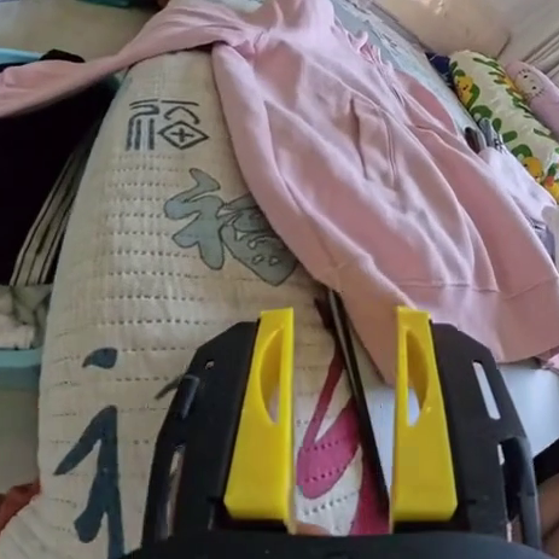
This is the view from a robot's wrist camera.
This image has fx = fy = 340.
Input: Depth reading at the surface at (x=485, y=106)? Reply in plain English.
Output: Measured from the camera, the surface at (x=485, y=106) is 139.5 cm away.
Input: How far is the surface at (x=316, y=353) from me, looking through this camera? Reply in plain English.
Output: The surface at (x=316, y=353) appears at a camera distance of 19.1 cm.
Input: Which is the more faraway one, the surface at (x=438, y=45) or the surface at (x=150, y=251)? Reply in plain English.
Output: As for the surface at (x=438, y=45) and the surface at (x=150, y=251), the farther away is the surface at (x=438, y=45).
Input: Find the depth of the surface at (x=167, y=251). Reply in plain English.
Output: The distance between the lens and the surface at (x=167, y=251) is 19.9 cm.
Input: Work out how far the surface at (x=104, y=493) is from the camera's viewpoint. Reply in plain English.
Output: The depth of the surface at (x=104, y=493) is 12.5 cm.
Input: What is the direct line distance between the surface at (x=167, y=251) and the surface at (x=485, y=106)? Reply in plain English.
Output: The Euclidean distance from the surface at (x=167, y=251) to the surface at (x=485, y=106) measures 184.7 cm.
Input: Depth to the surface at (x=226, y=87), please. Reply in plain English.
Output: The depth of the surface at (x=226, y=87) is 28.4 cm.
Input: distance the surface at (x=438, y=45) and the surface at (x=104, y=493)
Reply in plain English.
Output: The distance of the surface at (x=438, y=45) from the surface at (x=104, y=493) is about 287.9 cm.
